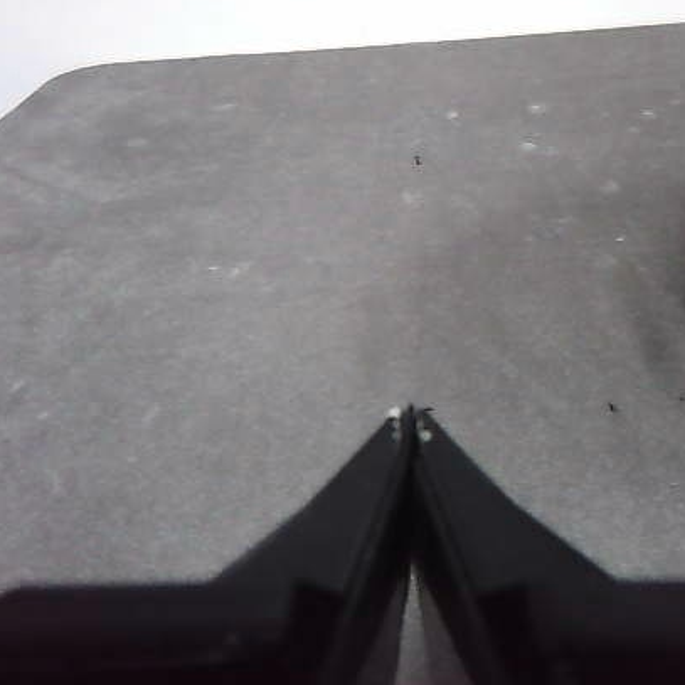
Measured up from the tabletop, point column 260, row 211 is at zero centimetres.
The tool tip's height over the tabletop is twelve centimetres.
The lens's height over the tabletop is twenty-one centimetres.
